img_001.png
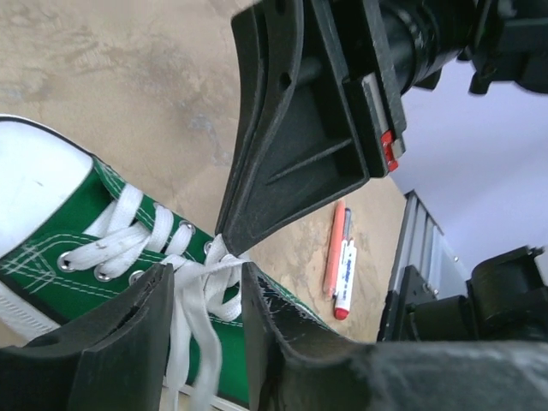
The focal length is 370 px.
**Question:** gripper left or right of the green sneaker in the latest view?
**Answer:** Right.

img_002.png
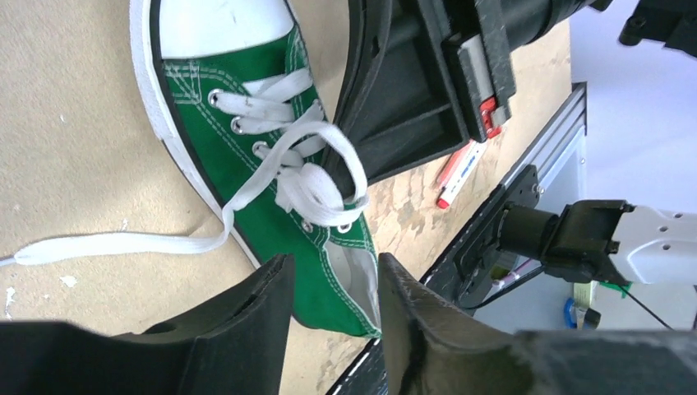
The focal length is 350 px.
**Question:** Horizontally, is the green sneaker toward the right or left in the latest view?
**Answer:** Left.

